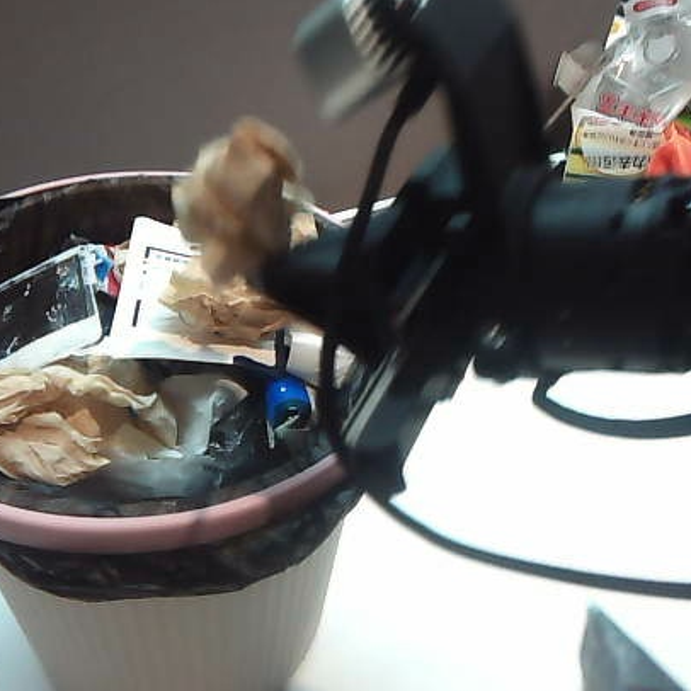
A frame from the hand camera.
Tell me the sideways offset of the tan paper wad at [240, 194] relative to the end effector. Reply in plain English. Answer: Lining my fingers up with the tan paper wad at [240, 194] takes a sideways move of 3.1 centimeters to the left.
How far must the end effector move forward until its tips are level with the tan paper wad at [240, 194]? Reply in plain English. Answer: Looking down the gripper's axis, the fingertips are behind the tan paper wad at [240, 194] by 18.2 centimeters.
